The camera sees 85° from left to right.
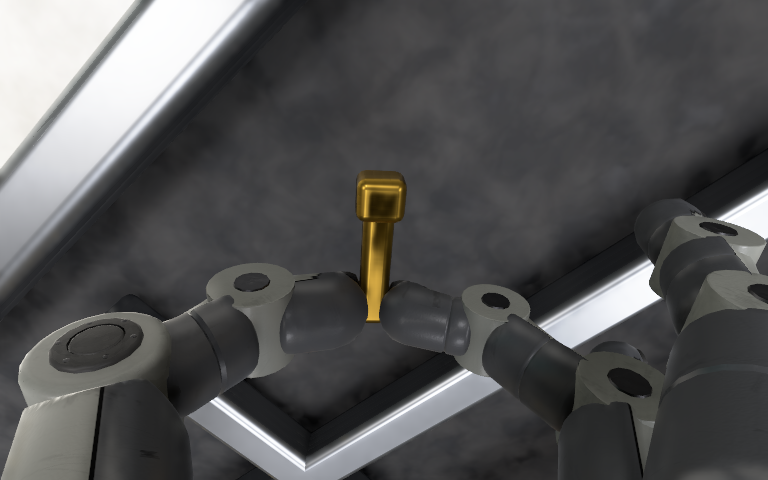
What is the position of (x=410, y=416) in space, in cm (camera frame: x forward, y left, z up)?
(40.6, -2.6, -17.1)

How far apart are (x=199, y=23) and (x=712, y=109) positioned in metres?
0.38

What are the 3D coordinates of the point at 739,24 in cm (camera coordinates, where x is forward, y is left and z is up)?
(30.2, -25.7, 15.6)

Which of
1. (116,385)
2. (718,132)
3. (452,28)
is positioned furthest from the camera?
(718,132)

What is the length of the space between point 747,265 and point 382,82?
271mm

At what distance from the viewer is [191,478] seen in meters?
0.08

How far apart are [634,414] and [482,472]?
0.50 meters

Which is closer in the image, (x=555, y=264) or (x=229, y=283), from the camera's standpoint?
(x=229, y=283)

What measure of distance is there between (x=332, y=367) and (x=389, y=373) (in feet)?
0.20

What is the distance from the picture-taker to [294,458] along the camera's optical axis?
437mm

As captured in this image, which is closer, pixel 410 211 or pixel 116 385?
pixel 116 385

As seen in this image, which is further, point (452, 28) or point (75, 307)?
point (75, 307)

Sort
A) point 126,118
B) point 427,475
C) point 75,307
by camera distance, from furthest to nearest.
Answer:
point 427,475, point 75,307, point 126,118

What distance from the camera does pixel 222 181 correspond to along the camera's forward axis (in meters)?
0.36

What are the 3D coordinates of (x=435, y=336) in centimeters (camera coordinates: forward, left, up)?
(12.9, -1.6, -3.0)

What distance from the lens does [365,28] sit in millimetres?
307

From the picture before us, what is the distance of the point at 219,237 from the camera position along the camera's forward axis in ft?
1.25

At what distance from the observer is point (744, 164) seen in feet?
1.09

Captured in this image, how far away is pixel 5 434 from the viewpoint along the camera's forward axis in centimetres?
49.9

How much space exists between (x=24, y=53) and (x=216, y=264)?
1.27 meters

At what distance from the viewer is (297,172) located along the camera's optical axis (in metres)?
0.35

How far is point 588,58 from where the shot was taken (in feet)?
1.03
